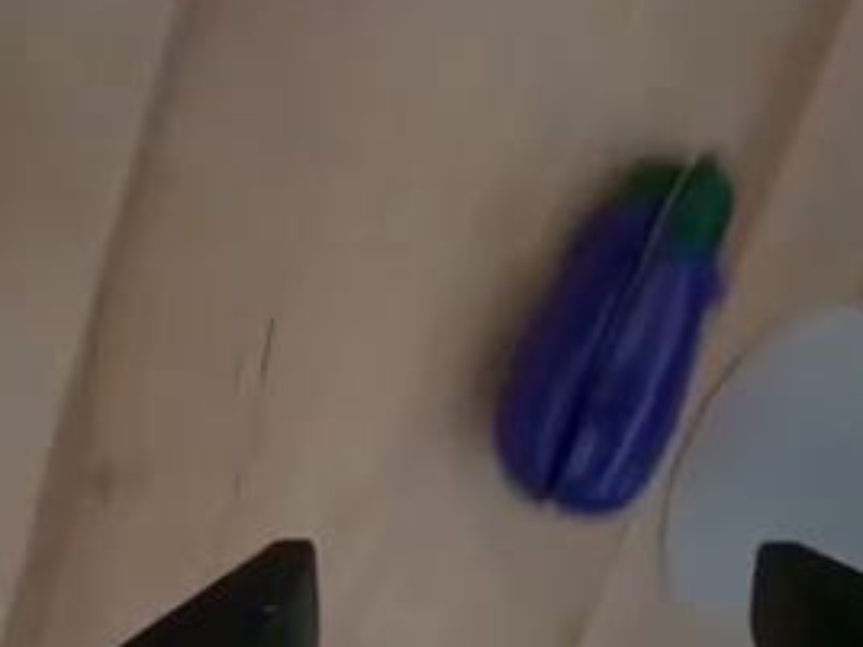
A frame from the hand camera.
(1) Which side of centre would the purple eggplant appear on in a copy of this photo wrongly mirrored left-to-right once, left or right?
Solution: left
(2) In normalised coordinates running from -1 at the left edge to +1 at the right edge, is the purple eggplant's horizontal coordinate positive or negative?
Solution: positive
